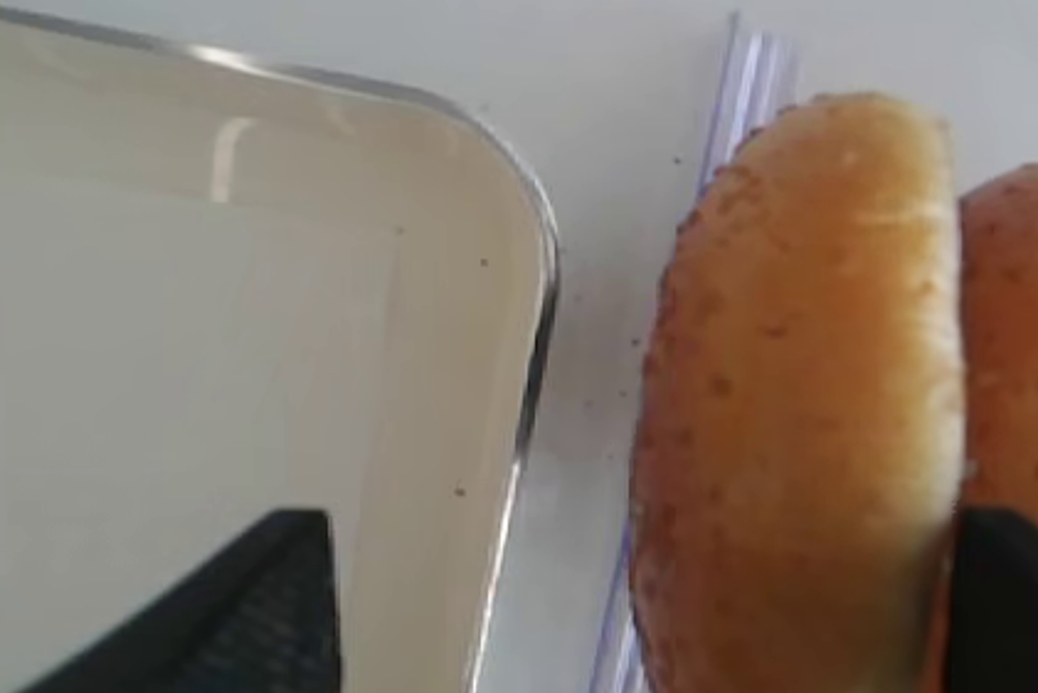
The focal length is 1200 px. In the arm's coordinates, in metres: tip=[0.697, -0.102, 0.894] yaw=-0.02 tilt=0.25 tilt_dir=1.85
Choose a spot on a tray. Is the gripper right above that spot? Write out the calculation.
Tray: pixel (146, 321)
Going straight down, the gripper lands at: (644, 560)
Gap right in the picture ≈ -0.098 m
Gap up in the picture ≈ 0.013 m
Picture right, in the arm's axes = (cos(yaw), sin(yaw)) = (cos(-0.02), sin(-0.02)) = (1.000, -0.020)
Picture up, in the arm's axes = (-sin(yaw), cos(yaw)) = (0.020, 1.000)
Move = gap right · picture right + gap up · picture up = -0.098 · (1.000, -0.020) + 0.013 · (0.020, 1.000) = (-0.098, 0.015) m
Goal = tip + move = (0.697, -0.102) + (-0.098, 0.015) = (0.599, -0.087) m
Length of the move = √((-0.098)² + 0.015²) = 0.099 m
Lined up (within 0.02 m)? 0.099 ≥ 0.02, so no
